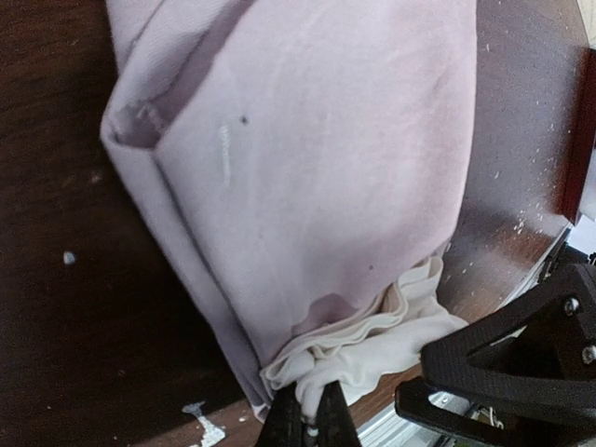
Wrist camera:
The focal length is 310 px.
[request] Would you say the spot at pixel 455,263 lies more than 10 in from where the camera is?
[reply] No
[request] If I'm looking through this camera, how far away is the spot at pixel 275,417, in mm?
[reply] The spot at pixel 275,417 sits about 70 mm away.
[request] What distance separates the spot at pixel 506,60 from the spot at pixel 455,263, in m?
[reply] Close to 0.105 m.
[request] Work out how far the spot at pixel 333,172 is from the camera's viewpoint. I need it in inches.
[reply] Its depth is about 3.0 in.
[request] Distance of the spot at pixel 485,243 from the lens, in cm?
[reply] That's 16.9 cm.
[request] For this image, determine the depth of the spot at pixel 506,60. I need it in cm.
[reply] Around 11.0 cm.
